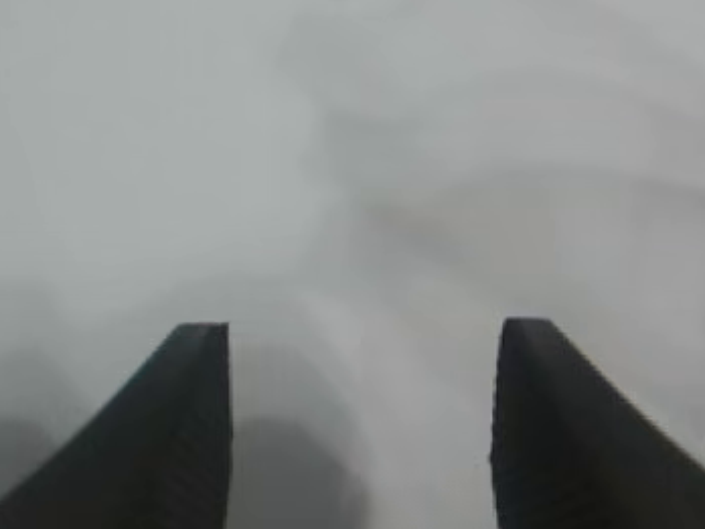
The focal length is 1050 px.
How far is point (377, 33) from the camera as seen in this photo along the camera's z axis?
215mm

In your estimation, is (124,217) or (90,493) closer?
(90,493)

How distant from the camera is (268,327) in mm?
183

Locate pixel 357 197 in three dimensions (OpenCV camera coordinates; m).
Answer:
(0.001, -0.013, 0.196)

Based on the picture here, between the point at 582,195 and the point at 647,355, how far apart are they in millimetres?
33

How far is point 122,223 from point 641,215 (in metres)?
0.10

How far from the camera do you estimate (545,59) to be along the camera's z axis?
0.21 metres

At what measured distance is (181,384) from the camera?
0.339 ft

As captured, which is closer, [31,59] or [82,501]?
[82,501]

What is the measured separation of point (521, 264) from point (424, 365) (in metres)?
0.03

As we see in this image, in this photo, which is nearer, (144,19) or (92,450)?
(92,450)

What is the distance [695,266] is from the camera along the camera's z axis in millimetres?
188

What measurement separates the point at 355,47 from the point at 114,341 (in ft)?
0.25

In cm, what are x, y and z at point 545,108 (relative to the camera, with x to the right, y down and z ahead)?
(3.9, -3.1, 20.6)

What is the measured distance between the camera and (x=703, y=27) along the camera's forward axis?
8.53 inches

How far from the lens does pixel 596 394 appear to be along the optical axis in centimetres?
10.2

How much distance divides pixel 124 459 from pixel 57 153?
120 mm

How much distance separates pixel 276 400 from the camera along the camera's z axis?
17.6 cm

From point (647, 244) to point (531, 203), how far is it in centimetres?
2.2

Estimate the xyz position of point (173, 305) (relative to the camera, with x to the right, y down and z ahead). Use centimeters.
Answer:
(-3.1, 0.7, 18.5)

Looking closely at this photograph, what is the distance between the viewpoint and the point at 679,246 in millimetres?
190
